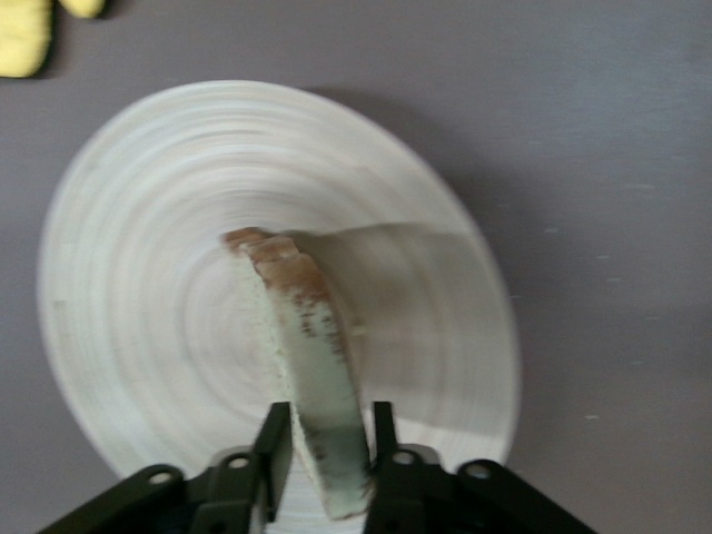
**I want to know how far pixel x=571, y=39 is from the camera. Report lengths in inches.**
7.8 in

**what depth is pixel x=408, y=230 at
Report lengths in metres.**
0.225 m

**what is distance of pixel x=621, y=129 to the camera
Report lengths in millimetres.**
200 mm

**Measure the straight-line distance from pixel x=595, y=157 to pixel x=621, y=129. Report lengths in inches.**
0.6 in

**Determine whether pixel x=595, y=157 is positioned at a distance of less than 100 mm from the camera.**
no

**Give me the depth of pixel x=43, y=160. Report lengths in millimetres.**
309 mm

